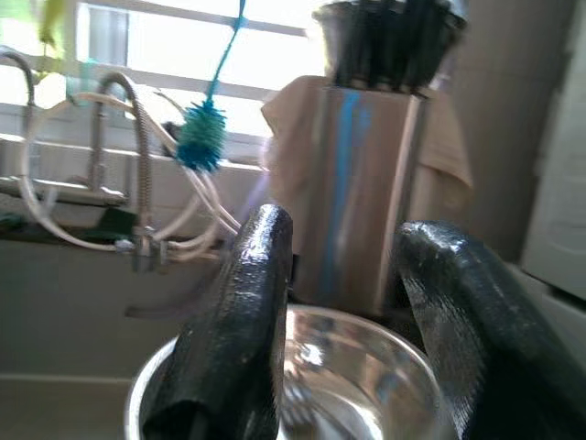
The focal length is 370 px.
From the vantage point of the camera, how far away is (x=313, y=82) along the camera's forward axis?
45.1 cm

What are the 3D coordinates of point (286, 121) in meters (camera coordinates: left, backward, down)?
(0.010, -0.473, -0.117)

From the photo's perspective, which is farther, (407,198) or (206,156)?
(206,156)

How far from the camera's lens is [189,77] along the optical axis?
579 millimetres

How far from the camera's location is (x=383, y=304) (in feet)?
1.260

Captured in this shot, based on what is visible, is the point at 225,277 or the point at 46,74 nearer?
the point at 225,277

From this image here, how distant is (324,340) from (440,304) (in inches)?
7.81

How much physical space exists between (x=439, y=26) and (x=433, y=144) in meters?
0.145

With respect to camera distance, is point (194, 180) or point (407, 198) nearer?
point (407, 198)

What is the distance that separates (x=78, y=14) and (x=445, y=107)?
0.528 meters

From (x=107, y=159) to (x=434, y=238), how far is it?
0.554 meters

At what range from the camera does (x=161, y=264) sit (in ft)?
1.449

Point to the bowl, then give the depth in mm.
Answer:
(348, 385), 233 mm

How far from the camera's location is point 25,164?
0.506m

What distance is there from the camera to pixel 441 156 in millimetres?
475

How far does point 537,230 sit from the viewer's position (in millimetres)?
480

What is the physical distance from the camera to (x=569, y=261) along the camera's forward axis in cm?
43.0

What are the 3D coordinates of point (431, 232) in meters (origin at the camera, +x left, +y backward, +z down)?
(-0.031, -0.084, 0.004)
